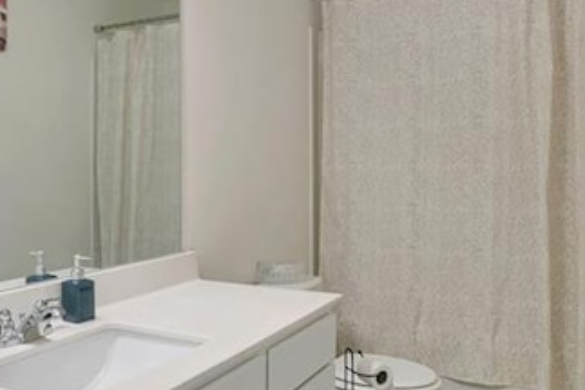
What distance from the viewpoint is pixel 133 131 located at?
1836mm

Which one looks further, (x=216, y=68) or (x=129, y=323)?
(x=216, y=68)

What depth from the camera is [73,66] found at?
5.29 feet

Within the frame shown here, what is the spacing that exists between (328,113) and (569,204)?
115cm

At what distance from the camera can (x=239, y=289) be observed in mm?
1869

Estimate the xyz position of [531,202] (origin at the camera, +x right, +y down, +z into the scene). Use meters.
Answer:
(1.01, 0.03, 2.56)

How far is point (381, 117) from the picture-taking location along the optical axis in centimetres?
283

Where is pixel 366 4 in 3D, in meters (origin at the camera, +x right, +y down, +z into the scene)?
(0.35, -0.93, 2.84)

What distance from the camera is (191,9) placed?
2.03 m

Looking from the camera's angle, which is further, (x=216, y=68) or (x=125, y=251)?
(x=216, y=68)

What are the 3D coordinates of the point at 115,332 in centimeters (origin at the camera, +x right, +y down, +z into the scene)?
(-45, 34, 145)

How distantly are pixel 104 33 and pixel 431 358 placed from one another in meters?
2.01

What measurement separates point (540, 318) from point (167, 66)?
1.85 metres

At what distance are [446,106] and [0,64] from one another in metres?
1.93

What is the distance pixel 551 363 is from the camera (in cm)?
253

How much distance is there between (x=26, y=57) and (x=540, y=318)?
87.3 inches

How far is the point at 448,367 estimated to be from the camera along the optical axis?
273 cm

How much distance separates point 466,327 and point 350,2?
1624mm

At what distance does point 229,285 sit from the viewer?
192 centimetres

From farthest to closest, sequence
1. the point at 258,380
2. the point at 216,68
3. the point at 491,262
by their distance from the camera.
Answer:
the point at 491,262 > the point at 216,68 > the point at 258,380

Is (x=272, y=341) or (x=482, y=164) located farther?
(x=482, y=164)

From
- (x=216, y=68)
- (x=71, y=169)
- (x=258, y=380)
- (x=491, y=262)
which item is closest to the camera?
(x=258, y=380)

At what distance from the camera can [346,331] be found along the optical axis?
9.61 ft
